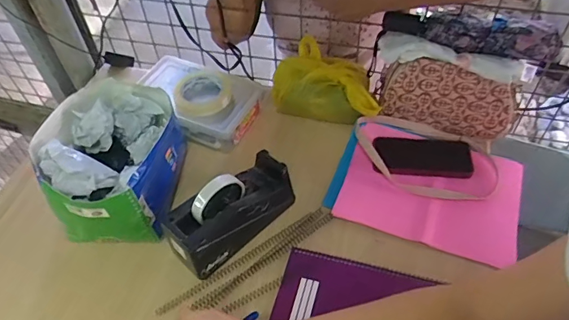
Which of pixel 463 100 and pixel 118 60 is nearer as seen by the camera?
pixel 463 100

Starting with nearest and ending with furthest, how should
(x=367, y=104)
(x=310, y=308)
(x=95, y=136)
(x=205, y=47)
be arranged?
(x=310, y=308)
(x=95, y=136)
(x=367, y=104)
(x=205, y=47)

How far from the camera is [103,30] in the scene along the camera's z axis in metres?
1.044

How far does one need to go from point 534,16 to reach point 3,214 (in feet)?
3.136

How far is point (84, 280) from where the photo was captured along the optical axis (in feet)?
2.448

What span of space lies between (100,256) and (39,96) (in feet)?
2.177

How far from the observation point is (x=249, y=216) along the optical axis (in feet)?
2.210

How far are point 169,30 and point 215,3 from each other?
0.161m

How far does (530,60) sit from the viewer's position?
29.94 inches

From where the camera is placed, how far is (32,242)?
0.741 m

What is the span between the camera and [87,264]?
754 millimetres

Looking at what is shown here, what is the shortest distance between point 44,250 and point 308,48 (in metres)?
0.601

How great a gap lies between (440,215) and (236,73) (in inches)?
21.11

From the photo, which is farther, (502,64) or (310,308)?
(502,64)

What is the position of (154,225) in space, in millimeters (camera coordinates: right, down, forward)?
(-202, 102, 700)

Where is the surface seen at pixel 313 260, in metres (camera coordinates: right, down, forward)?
(0.045, 0.153, 0.682)

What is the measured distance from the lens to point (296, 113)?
901 mm

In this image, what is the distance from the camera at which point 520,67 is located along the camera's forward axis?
2.547 ft

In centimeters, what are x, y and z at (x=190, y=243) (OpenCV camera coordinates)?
(-12.9, 11.5, 61.7)

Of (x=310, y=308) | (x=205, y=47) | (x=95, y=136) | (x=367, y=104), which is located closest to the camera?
(x=310, y=308)

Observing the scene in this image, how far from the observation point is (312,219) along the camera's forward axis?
73.9 cm

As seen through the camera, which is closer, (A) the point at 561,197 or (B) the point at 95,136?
(B) the point at 95,136

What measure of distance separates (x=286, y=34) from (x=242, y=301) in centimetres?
55.1
